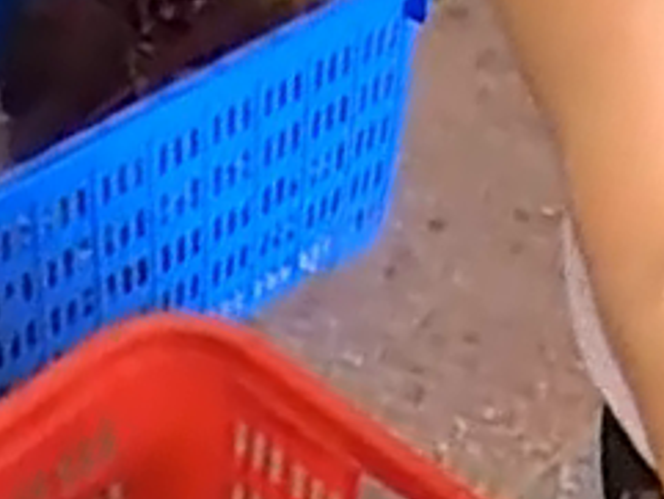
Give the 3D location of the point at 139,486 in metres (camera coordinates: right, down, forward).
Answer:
(-0.129, 0.157, 1.196)

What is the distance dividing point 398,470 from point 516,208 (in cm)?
60.8

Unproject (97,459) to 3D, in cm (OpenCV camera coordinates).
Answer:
(-15.2, 13.5, 116.3)

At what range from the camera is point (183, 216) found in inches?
56.21

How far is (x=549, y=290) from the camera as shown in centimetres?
154.8

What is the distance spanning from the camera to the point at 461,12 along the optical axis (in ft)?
5.984

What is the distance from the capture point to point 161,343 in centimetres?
112.5

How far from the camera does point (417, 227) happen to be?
166.5cm

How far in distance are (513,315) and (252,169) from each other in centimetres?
27.1

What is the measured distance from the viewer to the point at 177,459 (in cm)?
118.3

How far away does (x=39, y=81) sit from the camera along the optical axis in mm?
1640

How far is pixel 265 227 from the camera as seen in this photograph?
151.2cm

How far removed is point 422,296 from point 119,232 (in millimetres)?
337

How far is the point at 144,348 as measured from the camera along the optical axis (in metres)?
1.121

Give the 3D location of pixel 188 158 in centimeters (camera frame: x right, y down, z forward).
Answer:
(-11.1, -7.1, 138.6)
